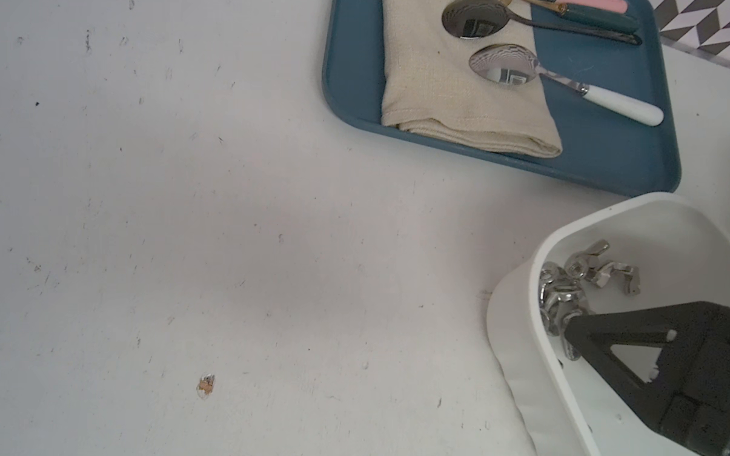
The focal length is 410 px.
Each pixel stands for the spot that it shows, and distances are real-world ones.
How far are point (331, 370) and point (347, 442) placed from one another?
0.130 ft

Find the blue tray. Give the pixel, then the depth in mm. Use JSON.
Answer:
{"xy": [606, 144], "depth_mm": 395}

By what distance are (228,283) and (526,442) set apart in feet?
0.70

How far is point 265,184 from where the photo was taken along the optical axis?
27.7 cm

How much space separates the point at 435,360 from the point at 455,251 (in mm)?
75

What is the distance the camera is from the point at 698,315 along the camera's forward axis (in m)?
0.23

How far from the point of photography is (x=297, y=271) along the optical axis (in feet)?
0.87

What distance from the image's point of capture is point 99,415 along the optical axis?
0.20m

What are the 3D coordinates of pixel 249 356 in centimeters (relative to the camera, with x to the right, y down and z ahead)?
(-7.0, 7.4, 23.7)

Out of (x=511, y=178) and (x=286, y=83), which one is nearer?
(x=286, y=83)

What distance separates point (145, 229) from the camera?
239mm

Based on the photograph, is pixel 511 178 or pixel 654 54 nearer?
pixel 511 178

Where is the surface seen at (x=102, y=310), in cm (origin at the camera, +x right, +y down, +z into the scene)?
(-15.4, 4.6, 21.6)

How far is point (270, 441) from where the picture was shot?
226 mm

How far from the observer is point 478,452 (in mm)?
266

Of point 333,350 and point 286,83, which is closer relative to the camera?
point 333,350

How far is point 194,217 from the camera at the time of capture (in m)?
0.25

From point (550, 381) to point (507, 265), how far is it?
0.10 meters

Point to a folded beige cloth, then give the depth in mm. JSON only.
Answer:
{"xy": [442, 56], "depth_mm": 338}
